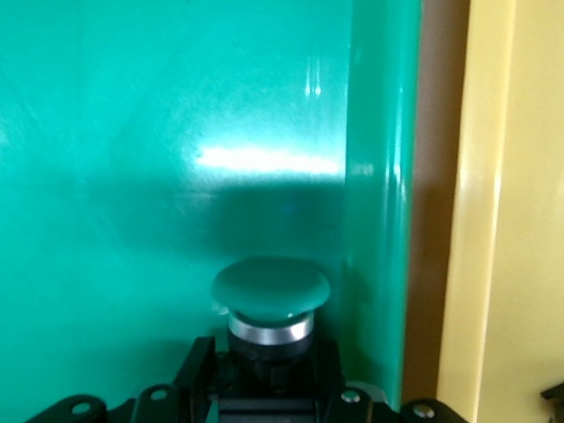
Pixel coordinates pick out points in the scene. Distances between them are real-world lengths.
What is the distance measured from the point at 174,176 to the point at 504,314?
5.60 inches

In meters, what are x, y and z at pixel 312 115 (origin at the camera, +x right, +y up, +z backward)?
(0.012, 0.038, -0.162)

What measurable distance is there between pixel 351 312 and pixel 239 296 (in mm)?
48

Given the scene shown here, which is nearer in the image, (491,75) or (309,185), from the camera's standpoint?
(491,75)

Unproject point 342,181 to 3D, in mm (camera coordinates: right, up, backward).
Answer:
(24, 12, -162)

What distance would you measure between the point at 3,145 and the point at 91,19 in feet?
0.20

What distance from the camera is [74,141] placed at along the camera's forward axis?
16.7cm

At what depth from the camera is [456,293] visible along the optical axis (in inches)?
5.60

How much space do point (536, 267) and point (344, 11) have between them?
4.94 inches

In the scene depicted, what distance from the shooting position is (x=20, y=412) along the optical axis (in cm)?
17.4

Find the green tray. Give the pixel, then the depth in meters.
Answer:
(110, 116), 0.166 meters

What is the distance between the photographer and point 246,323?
134 millimetres

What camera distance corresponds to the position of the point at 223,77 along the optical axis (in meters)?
0.16

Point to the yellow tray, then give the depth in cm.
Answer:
(551,170), 15.7 cm

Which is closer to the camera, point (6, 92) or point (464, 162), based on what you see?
point (464, 162)

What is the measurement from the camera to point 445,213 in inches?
6.32

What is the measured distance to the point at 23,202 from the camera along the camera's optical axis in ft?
0.56

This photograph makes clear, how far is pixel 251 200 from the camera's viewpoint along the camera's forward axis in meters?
0.17

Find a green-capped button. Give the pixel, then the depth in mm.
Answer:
(270,288), 140 mm
